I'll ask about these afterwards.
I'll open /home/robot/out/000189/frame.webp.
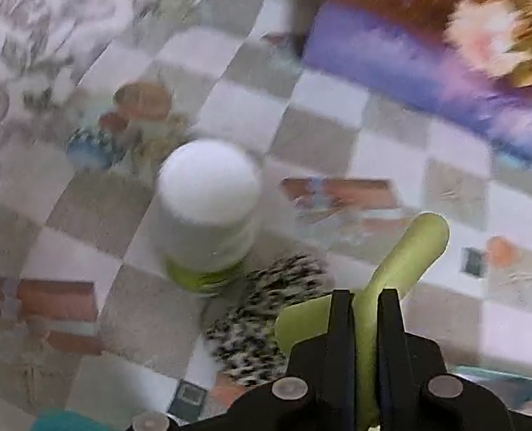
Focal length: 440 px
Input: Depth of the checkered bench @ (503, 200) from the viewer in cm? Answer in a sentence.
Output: Looking through the camera, the checkered bench @ (503, 200) is about 36.2cm away.
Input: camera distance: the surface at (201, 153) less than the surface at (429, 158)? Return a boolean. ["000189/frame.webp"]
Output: True
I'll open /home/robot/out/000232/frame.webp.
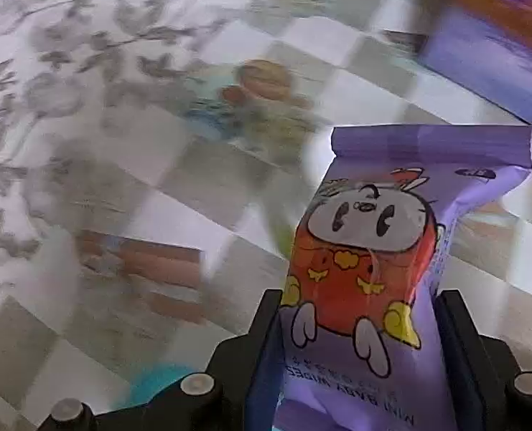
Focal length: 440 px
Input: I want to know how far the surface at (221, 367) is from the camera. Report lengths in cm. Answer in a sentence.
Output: The distance from the camera to the surface at (221, 367) is 8.9cm.
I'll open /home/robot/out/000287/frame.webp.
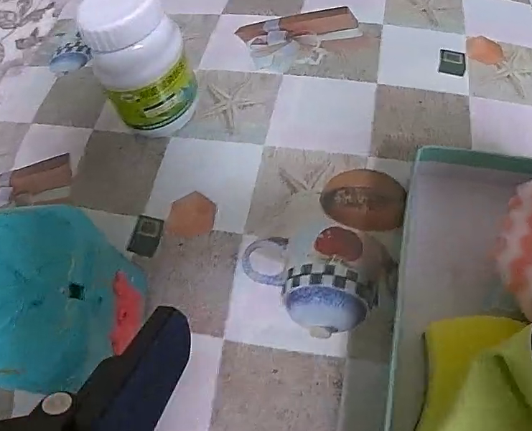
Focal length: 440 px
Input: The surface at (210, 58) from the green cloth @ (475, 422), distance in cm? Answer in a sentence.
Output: The distance separating the surface at (210, 58) and the green cloth @ (475, 422) is roughly 29.1cm.
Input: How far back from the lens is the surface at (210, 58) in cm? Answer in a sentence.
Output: The estimated depth of the surface at (210, 58) from the camera is 31.6cm.
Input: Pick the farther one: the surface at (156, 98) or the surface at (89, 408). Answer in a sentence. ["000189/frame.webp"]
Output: Of the surface at (156, 98) and the surface at (89, 408), the camera is farther from the surface at (156, 98).
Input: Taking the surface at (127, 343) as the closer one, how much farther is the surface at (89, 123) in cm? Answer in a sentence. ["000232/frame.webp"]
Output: From the camera, the surface at (89, 123) is more distant than the surface at (127, 343) by 6.6cm.
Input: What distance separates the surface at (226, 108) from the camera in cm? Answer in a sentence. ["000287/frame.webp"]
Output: The camera sees the surface at (226, 108) at a depth of 29.3cm.
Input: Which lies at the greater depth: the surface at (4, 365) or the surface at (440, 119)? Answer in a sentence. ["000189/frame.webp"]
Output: Of the surface at (4, 365) and the surface at (440, 119), the one farther from the camera is the surface at (440, 119).
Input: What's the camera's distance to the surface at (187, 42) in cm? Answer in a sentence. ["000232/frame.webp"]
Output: Measured from the camera, the surface at (187, 42) is 37.1cm away.
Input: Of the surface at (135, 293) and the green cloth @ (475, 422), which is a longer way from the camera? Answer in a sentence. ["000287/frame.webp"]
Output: Between the surface at (135, 293) and the green cloth @ (475, 422), the object deeper in the scene is the surface at (135, 293).
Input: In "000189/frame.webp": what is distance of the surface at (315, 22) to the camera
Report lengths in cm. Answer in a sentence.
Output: The surface at (315, 22) sits 36.9cm from the camera.
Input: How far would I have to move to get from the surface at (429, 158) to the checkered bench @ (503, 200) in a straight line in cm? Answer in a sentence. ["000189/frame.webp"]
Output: The straight-line distance between the surface at (429, 158) and the checkered bench @ (503, 200) is 8.3cm.
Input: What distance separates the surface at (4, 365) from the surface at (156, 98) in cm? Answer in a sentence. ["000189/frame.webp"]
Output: Measured in 3D, the distance from the surface at (4, 365) to the surface at (156, 98) is 23.8cm.
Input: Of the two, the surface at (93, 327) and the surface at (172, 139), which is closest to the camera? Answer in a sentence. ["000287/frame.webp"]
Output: Comparing the surface at (93, 327) and the surface at (172, 139), the smaller distance from the camera belongs to the surface at (93, 327).
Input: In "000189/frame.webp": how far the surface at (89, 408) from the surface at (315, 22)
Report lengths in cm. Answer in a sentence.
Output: The direct distance between the surface at (89, 408) and the surface at (315, 22) works out to 35.4cm.
